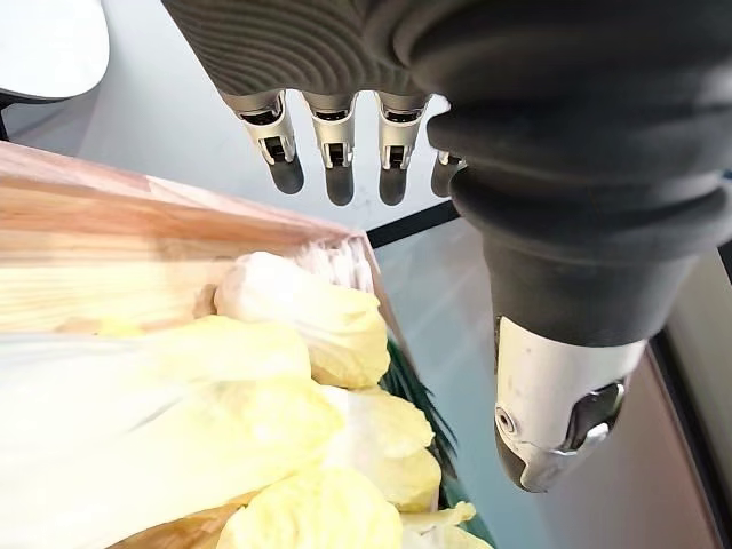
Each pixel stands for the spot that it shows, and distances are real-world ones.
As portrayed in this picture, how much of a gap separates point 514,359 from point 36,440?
0.455ft

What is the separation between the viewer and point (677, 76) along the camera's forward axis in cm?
4.3

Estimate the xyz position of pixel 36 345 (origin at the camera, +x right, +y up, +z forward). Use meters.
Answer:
(-0.114, -0.020, 0.115)

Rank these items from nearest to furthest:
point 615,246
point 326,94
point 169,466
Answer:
point 615,246 → point 326,94 → point 169,466

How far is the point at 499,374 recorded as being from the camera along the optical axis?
0.321 ft

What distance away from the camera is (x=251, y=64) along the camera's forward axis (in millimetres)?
84

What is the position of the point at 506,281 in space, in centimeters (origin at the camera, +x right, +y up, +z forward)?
(2.9, 0.1, 7.8)

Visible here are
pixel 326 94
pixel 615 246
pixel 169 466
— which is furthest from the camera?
pixel 169 466

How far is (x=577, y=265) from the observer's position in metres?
0.064

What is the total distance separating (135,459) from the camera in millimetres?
114

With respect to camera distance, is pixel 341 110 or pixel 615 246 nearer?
pixel 615 246

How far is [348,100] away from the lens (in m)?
0.135

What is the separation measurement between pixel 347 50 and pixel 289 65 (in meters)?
0.016

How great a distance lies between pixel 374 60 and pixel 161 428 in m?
0.134

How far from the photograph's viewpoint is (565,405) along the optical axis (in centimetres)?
8.7

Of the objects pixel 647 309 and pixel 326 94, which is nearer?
pixel 647 309

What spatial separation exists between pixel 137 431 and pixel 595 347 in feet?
0.465

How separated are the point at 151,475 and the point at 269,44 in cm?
13.3

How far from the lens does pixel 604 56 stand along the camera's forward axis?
4.4 cm

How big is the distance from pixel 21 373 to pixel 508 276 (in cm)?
14.5

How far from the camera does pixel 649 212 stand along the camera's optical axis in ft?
0.182

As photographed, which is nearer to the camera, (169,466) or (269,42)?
(269,42)

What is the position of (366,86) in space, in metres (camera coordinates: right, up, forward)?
(-0.002, 0.051, 0.088)
